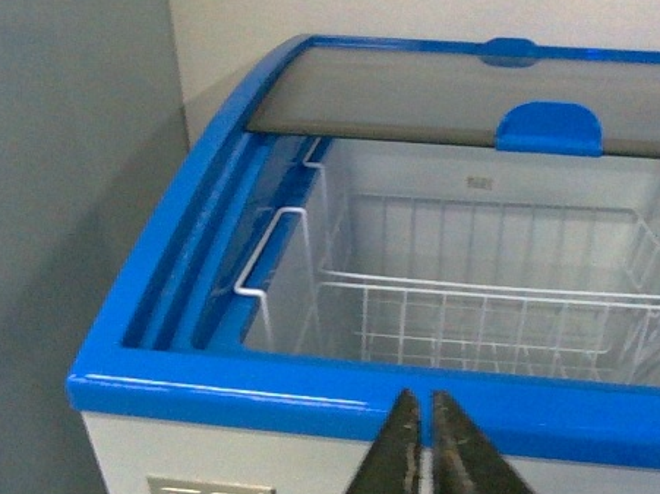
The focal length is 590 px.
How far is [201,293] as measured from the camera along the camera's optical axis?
0.36 meters

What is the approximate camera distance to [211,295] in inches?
14.36

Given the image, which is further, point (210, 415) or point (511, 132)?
point (511, 132)

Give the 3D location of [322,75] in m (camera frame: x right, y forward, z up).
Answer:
(-0.007, 0.611, 0.175)

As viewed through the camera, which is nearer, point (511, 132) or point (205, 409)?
point (205, 409)

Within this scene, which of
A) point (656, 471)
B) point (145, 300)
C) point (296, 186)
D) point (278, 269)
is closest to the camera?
point (656, 471)

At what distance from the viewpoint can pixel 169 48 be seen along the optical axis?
77.9 cm

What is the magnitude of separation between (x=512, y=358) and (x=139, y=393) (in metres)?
0.56

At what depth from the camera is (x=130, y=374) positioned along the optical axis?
28.9 cm

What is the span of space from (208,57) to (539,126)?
0.50 metres

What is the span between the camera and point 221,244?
0.39 metres

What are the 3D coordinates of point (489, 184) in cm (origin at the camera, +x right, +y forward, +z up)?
(20.8, 75.6, 8.1)

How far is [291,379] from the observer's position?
285mm

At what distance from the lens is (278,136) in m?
0.49

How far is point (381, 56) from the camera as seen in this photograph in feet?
2.25

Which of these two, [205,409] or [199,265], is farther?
[199,265]

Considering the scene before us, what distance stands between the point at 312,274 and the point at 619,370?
1.308 ft

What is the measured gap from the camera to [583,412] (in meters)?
0.26

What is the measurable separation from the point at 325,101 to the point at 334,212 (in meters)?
0.16

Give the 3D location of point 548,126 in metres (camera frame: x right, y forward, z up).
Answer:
(0.166, 0.440, 0.092)

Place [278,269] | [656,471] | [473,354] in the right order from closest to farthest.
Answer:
[656,471] → [278,269] → [473,354]

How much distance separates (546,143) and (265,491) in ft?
1.04

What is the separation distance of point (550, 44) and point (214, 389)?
65.0cm
